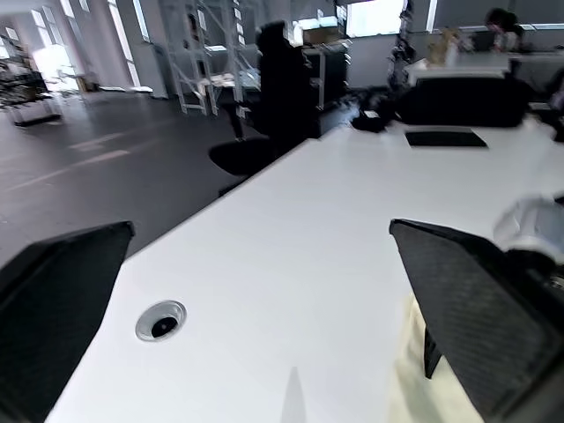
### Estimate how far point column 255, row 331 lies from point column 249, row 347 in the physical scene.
2.1 cm

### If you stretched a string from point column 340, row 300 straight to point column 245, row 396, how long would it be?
16.2 cm

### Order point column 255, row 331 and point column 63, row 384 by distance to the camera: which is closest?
Point column 63, row 384

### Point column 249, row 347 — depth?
30.2 cm

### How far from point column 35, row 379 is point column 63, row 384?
1.1 cm

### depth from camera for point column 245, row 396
25.7 cm

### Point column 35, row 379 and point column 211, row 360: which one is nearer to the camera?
Point column 35, row 379

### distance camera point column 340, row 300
35.5 cm

